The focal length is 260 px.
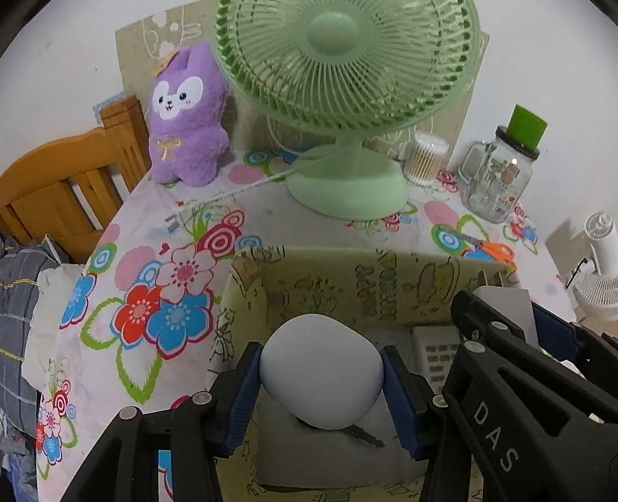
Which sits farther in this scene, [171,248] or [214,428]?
[171,248]

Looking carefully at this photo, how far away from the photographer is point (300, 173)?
344 millimetres

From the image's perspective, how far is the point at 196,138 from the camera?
308mm

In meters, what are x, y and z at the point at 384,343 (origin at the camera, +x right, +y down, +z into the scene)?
(0.061, 0.074, 0.197)

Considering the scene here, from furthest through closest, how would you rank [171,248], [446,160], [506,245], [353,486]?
[446,160] > [506,245] > [171,248] > [353,486]

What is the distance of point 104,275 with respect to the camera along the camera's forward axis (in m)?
0.249

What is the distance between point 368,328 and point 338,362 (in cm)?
11.1

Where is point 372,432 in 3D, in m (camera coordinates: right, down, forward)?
(0.046, 0.132, 0.154)

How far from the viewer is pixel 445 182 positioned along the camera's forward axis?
390 millimetres

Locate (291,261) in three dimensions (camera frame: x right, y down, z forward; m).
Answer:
(-0.010, 0.006, 0.150)

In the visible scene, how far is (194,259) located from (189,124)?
0.606ft

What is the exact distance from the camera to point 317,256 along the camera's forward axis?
149mm

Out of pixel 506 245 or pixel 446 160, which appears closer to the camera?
pixel 506 245

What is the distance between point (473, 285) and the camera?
6.36 inches

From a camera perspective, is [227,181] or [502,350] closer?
[502,350]

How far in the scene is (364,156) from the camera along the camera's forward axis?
1.207 feet

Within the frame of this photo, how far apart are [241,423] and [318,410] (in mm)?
32

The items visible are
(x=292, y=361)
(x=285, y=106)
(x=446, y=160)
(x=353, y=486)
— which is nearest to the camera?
(x=292, y=361)

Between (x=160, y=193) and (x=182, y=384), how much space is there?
289 mm

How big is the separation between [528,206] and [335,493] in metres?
0.678

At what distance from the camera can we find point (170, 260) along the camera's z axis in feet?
0.866

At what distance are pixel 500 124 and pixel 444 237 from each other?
0.281 meters

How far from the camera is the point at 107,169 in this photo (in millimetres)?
422
